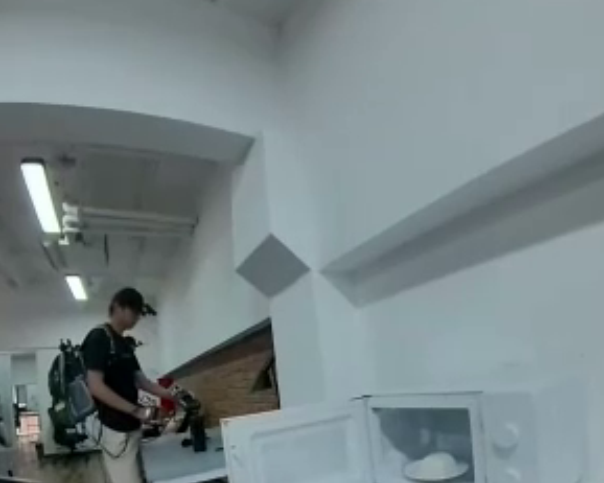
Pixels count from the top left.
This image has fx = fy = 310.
Operator: Need depth of the surface at (203, 241) from the camera. Round it.
Robot: 313 cm.
Operator: What's the camera depth reading for the surface at (212, 471)? Round it.
Robot: 108 cm.
Operator: What is the depth value of the surface at (176, 208)? Round it.
Robot: 369 cm.
Operator: Please report how much more distance separates the camera from the surface at (230, 118) than from the surface at (343, 72). Round it.
Robot: 21 cm.
Operator: Of the surface at (331, 312) and the surface at (281, 95), is the latter farther from the camera? (yes/no)
Robot: Yes.
Operator: If you stretched a string from the surface at (212, 471) straight to the surface at (343, 72), how long would it be? Round it.
Robot: 174 cm.
Operator: Let me check the distance from the surface at (331, 312) to the surface at (203, 241). Round it.
Robot: 224 cm.
